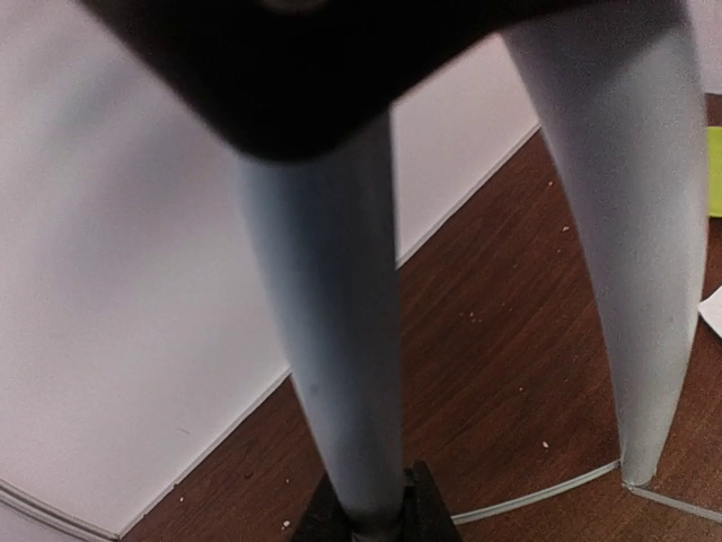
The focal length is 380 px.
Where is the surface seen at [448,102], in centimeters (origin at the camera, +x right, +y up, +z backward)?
(10.4, 24.3, -46.5)

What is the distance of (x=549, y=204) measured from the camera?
397mm

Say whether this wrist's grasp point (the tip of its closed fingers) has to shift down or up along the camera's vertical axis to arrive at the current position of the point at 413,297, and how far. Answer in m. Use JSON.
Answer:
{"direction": "up", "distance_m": 0.036}

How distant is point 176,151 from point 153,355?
0.801 feet

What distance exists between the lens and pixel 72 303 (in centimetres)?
34.8

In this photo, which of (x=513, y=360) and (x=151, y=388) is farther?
(x=151, y=388)

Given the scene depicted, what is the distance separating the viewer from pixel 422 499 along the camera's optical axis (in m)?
0.072

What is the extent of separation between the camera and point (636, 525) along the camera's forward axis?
0.542ft

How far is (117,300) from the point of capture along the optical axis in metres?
0.374

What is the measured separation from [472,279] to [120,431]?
502 mm

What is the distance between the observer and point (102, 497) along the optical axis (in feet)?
1.417

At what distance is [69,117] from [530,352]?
510mm

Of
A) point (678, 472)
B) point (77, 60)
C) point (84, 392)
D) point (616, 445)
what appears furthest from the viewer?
point (84, 392)

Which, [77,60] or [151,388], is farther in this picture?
[151,388]

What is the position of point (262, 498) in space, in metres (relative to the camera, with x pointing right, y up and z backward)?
(-0.117, -0.232, -0.353)

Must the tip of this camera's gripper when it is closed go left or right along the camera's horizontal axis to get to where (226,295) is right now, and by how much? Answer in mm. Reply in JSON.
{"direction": "left", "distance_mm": 174}

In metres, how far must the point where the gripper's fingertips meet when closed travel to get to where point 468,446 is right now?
0.215

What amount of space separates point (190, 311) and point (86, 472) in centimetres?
32.8

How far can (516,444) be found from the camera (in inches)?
10.07

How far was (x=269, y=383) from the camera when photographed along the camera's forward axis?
484mm

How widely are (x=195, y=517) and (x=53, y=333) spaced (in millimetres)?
288

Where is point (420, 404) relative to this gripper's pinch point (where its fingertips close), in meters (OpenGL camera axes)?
(0.043, -0.058, -0.238)

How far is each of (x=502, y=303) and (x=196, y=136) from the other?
0.361m

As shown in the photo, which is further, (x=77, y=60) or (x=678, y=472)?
(x=77, y=60)

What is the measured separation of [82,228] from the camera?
13.07 inches

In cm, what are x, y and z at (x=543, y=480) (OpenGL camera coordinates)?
(12.2, -14.0, -22.5)

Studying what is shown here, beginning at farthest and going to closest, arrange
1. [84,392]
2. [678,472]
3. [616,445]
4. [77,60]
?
[84,392]
[77,60]
[616,445]
[678,472]
